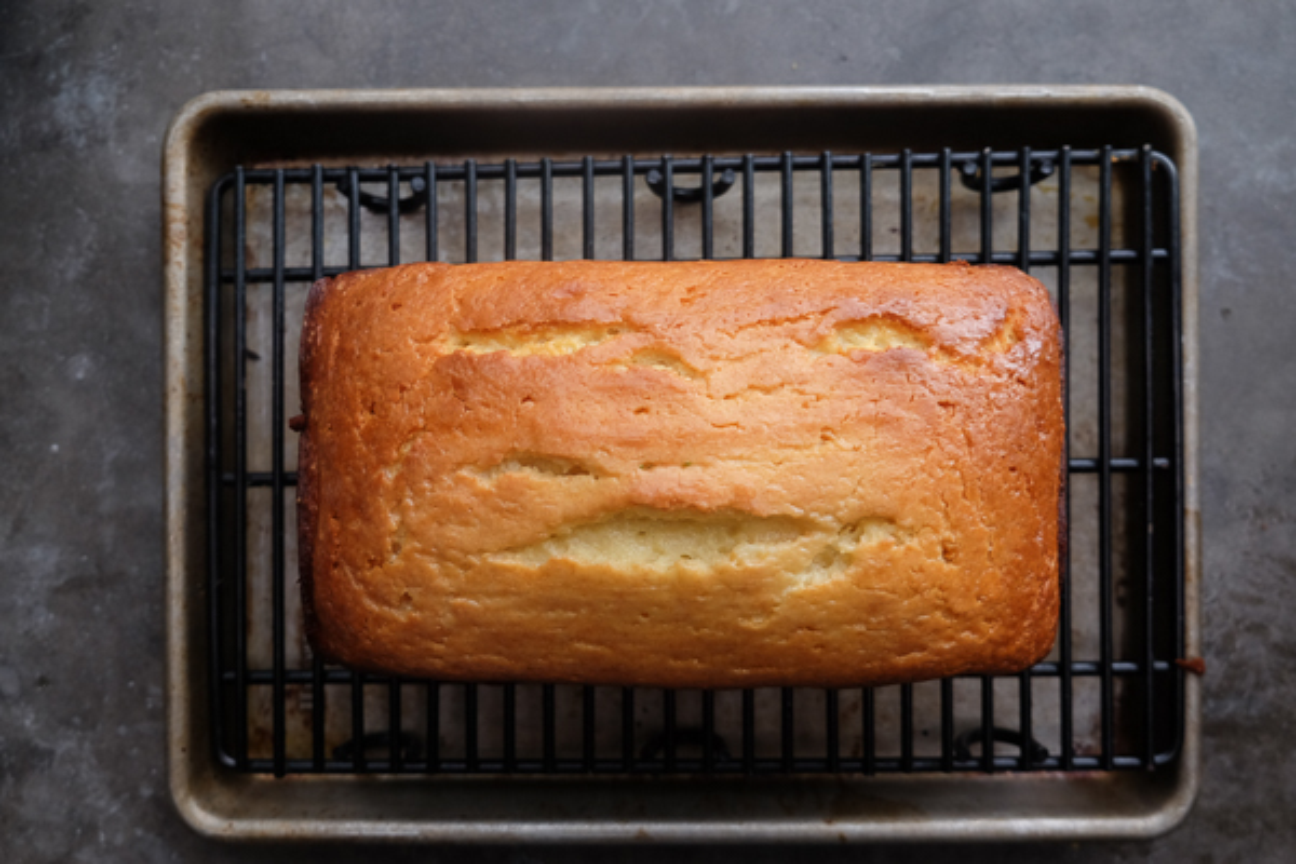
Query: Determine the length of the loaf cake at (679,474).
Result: 9.0 inches.
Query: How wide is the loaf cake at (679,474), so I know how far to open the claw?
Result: 4.9 inches.
